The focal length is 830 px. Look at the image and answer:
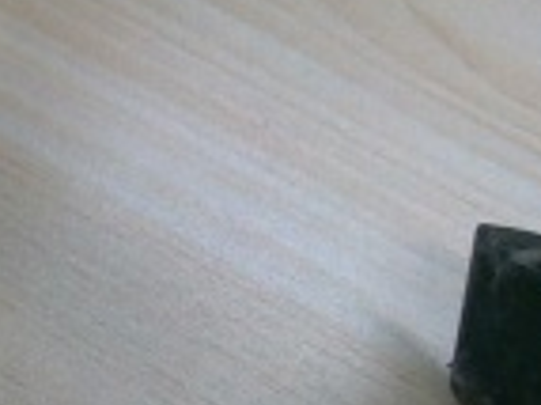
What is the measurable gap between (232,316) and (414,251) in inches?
1.09

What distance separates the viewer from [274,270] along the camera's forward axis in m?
0.115

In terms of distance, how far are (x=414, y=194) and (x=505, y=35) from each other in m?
0.036

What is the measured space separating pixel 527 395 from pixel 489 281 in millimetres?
12

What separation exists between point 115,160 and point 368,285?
39 millimetres

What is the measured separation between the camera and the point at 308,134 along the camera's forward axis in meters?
0.127

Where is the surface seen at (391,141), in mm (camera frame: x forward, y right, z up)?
(129, 17, 9)

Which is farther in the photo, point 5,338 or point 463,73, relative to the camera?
point 463,73

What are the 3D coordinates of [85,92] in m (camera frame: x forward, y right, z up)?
(0.123, -0.028, 0.017)

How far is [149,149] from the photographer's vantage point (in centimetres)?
12.0

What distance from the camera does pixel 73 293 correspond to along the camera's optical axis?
0.106m

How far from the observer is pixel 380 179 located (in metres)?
0.126

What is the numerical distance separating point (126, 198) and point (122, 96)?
1.8cm

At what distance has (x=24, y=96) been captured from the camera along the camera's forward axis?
0.120 meters

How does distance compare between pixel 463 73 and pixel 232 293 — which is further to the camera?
pixel 463 73

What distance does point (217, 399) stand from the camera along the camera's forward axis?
0.340 feet

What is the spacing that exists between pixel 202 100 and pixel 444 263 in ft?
0.135

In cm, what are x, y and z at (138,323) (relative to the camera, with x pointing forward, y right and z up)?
(10.6, -1.7, -1.6)

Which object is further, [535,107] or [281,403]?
[535,107]

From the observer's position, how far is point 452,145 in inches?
5.17

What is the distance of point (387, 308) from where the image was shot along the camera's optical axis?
0.379ft
